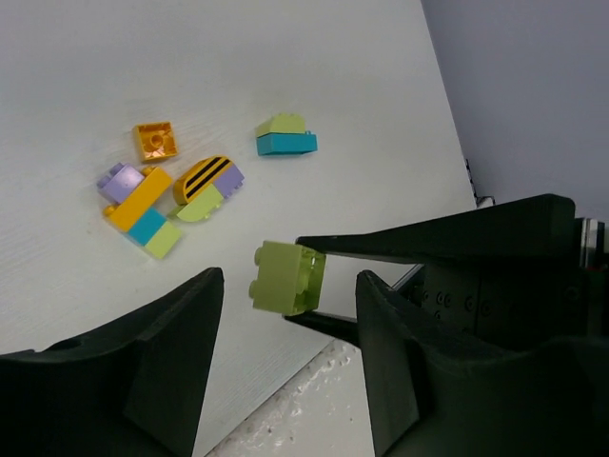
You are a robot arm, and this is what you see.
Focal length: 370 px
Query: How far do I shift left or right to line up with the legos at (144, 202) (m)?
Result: left 0.132 m
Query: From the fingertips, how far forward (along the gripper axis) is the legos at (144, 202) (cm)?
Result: 14.4 cm
